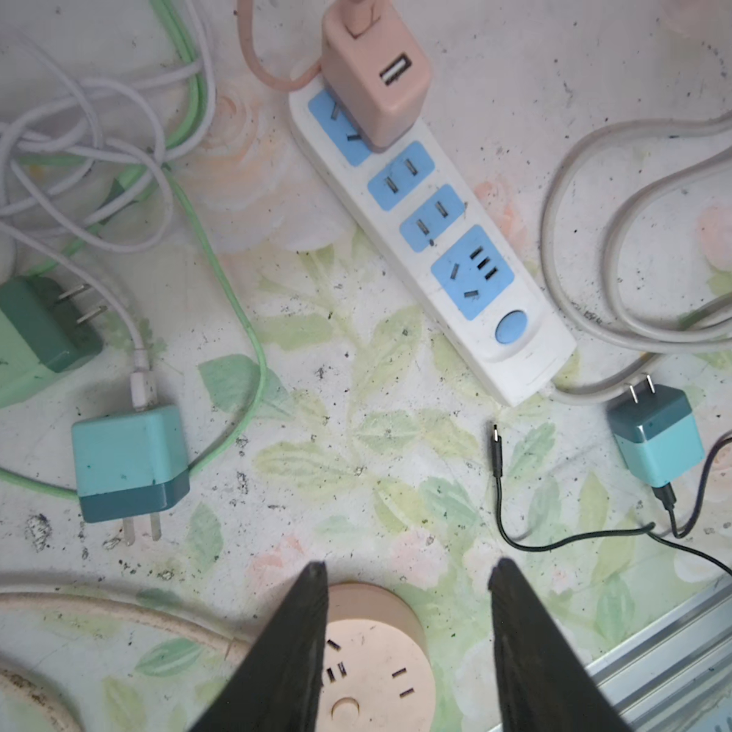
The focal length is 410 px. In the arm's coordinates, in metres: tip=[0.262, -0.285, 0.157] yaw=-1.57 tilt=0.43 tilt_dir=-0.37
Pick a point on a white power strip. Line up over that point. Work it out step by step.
White power strip: at (404, 191)
Going straight down, the gripper lands at: (366, 430)
Error right in the picture ~ 0.018 m
Error up in the picture ~ 0.118 m
Picture right, in the arm's axes = (cos(yaw), sin(yaw)) = (cos(-1.57), sin(-1.57)) = (0.001, -1.000)
Picture up, in the arm's axes = (-sin(yaw), cos(yaw)) = (1.000, 0.001)
Move = error right * picture right + error up * picture up = 0.018 * (0.001, -1.000) + 0.118 * (1.000, 0.001) = (0.118, -0.018) m
Target = tip + move = (0.262, -0.285) + (0.118, -0.018) = (0.380, -0.303) m
Distance to move = sqrt(0.118**2 + (-0.018)**2) = 0.119 m
Lined up already (within 0.02 m)? 0.119 >= 0.02, so no
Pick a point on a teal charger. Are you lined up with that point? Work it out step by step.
Teal charger: at (652, 418)
Going straight down, the gripper lands at: (366, 430)
Error right in the picture ~ 0.168 m
Error up in the picture ~ 0.005 m
Picture right, in the arm's axes = (cos(yaw), sin(yaw)) = (cos(-1.57), sin(-1.57)) = (0.001, -1.000)
Picture up, in the arm's axes = (-sin(yaw), cos(yaw)) = (1.000, 0.001)
Move = error right * picture right + error up * picture up = 0.168 * (0.001, -1.000) + 0.005 * (1.000, 0.001) = (0.005, -0.168) m
Target = tip + move = (0.262, -0.285) + (0.005, -0.168) = (0.267, -0.453) m
Distance to move = sqrt(0.005**2 + (-0.168)**2) = 0.168 m
Lined up (within 0.02 m)? 0.168 >= 0.02, so no
